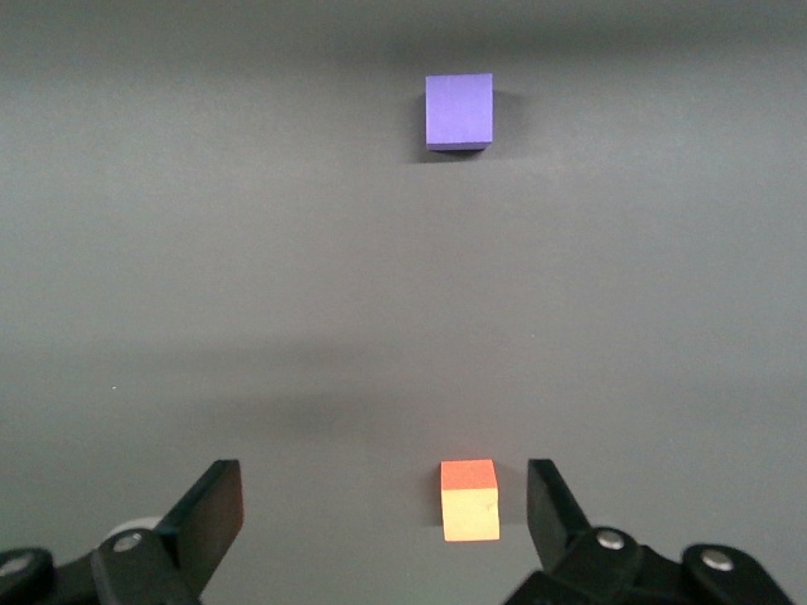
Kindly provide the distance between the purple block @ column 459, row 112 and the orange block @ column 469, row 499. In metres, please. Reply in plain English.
roughly 0.401 m
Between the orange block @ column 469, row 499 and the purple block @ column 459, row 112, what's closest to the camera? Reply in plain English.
That would be the purple block.
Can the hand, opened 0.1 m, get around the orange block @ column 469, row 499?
Yes
